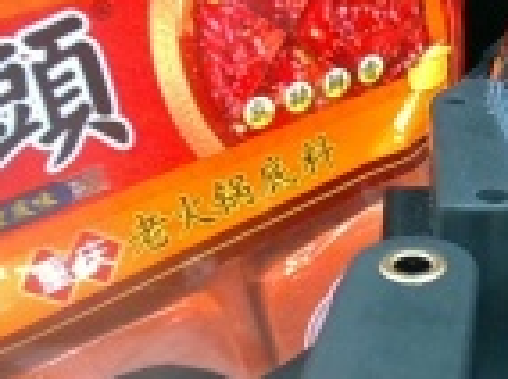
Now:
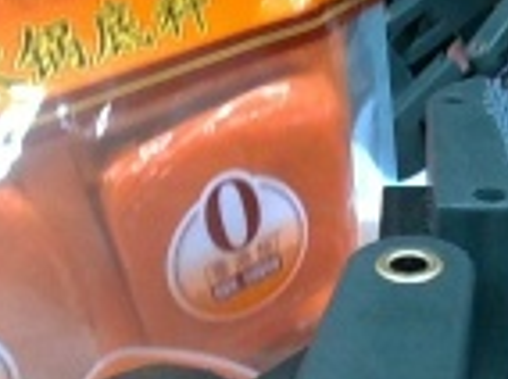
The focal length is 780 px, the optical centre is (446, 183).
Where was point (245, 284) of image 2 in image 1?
hidden
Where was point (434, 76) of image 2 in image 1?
hidden
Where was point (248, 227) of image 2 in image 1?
hidden
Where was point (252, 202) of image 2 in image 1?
hidden
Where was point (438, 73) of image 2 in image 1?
hidden
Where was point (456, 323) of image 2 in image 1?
on the gripper
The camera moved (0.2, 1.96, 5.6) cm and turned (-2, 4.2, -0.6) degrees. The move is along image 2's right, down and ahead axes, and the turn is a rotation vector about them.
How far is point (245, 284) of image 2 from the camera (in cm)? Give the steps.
Match in image 1: hidden, so can't triangulate
Estimated depth ≈ 18.2 cm
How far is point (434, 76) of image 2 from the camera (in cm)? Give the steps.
Match in image 1: hidden, so can't triangulate
Estimated depth ≈ 24.4 cm
